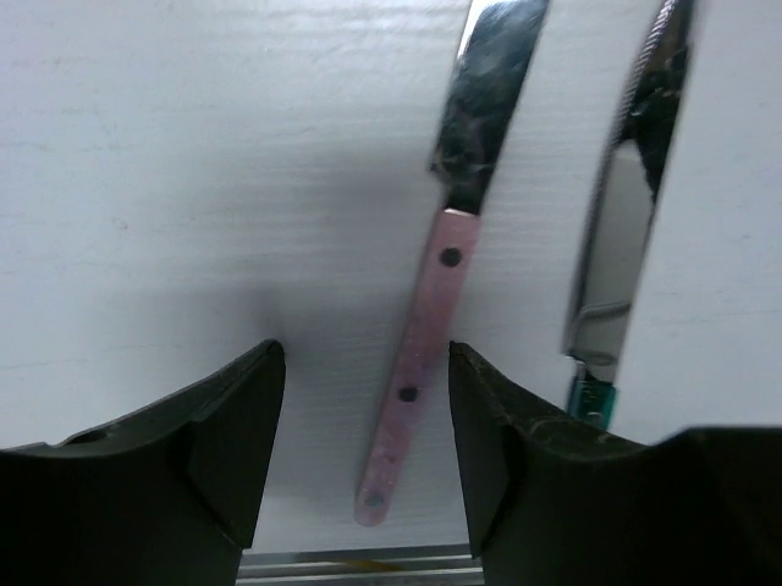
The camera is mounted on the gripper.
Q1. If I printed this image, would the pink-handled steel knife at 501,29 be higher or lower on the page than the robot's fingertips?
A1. higher

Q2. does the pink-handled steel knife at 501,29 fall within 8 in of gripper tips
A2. yes

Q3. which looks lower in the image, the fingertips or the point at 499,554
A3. the point at 499,554

